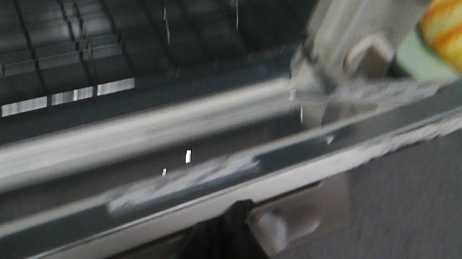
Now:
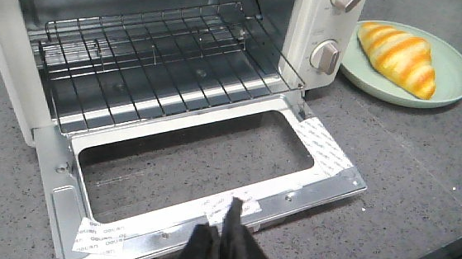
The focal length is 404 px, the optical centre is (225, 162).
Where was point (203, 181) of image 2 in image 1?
out of view
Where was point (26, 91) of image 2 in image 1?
out of view
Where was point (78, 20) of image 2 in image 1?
out of view
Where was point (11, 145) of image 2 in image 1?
out of view
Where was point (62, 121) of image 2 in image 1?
out of view
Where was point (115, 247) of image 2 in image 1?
out of view
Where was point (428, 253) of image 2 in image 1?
out of view
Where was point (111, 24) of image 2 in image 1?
out of view
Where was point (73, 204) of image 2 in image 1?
out of view
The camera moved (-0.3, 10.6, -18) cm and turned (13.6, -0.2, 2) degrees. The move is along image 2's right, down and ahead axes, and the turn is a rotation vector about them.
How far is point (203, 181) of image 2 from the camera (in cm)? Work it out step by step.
In image 1: out of view, so can't triangulate
Estimated depth: about 42.1 cm
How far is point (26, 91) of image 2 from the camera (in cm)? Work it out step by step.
In image 1: out of view, so can't triangulate
Estimated depth: about 34.7 cm
